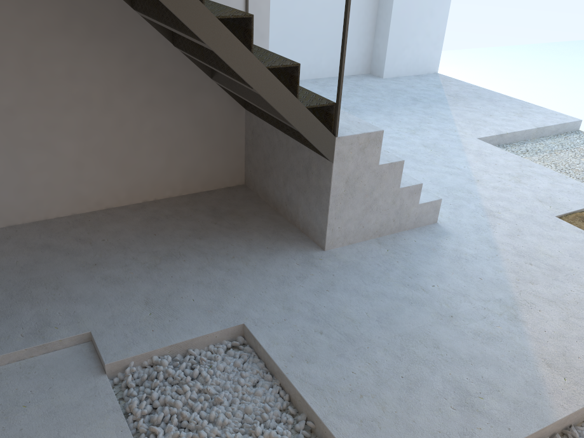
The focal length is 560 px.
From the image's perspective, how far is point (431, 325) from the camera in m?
2.88

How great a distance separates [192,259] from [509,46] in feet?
45.2

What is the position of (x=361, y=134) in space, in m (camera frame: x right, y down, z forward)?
(0.39, -0.48, 3.28)

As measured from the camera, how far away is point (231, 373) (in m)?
2.60

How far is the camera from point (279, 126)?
12.2 ft

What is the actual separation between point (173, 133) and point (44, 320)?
166 cm

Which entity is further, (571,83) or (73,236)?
(571,83)

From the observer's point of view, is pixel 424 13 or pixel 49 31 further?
pixel 424 13

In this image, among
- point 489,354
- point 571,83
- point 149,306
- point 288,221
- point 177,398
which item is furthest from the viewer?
point 571,83

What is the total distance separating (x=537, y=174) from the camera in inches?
192

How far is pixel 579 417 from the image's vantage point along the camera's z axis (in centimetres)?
244

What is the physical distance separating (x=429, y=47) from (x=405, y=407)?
654 cm

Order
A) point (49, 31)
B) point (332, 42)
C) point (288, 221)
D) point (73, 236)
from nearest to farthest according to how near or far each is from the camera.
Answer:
point (49, 31) < point (73, 236) < point (288, 221) < point (332, 42)

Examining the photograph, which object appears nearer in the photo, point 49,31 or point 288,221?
point 49,31

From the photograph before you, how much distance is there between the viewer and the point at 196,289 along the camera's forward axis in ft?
10.1

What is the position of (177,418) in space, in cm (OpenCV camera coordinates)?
(-49, 85, 231)

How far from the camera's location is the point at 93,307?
113 inches

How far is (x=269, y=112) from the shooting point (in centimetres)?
328

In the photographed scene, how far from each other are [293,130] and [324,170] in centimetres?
38

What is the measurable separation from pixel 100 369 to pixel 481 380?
5.79 ft

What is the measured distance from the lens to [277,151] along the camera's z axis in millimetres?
3828

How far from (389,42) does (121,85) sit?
15.7ft

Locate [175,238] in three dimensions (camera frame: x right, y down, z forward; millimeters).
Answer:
(-743, 122, 3576)
